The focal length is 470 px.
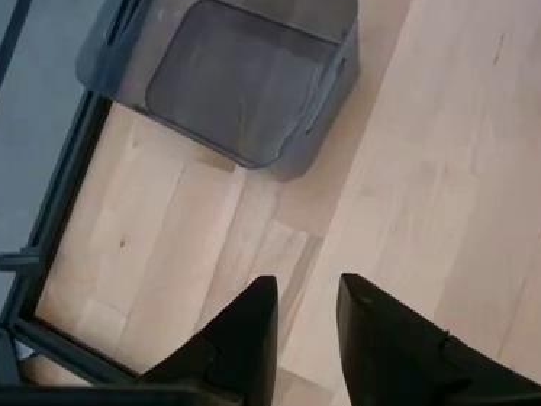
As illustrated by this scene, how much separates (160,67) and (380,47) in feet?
0.65

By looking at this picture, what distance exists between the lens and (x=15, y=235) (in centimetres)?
148.1

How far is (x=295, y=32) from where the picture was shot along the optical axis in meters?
0.40

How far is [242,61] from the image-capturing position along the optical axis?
1.348ft

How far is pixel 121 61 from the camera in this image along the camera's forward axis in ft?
1.45

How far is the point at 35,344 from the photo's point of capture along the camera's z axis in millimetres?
409

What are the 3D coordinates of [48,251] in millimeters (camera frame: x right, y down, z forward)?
(-208, 46, 433)

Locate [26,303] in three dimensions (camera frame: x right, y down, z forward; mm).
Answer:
(-226, 93, 426)

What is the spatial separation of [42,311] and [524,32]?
0.47 m

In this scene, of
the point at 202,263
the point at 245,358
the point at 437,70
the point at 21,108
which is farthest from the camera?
the point at 21,108

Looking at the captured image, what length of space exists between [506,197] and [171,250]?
0.27 metres

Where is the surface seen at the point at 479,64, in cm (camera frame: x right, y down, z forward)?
(15.4, -10.2, 35.0)

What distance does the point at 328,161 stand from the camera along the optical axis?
37.4 cm

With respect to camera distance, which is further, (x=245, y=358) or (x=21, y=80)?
(x=21, y=80)

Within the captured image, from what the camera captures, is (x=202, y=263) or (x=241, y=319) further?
(x=202, y=263)

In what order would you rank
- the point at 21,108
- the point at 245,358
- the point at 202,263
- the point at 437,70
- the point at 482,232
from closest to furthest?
the point at 245,358
the point at 482,232
the point at 437,70
the point at 202,263
the point at 21,108

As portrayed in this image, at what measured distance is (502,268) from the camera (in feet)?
1.06

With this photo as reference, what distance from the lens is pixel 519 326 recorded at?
1.028 ft

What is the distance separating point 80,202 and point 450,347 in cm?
42.6

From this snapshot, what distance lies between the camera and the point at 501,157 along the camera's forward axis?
335 millimetres

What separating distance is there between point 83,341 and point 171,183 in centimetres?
16.4

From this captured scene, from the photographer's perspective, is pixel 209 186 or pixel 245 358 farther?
pixel 209 186

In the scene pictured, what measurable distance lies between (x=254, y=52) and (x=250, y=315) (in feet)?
1.18
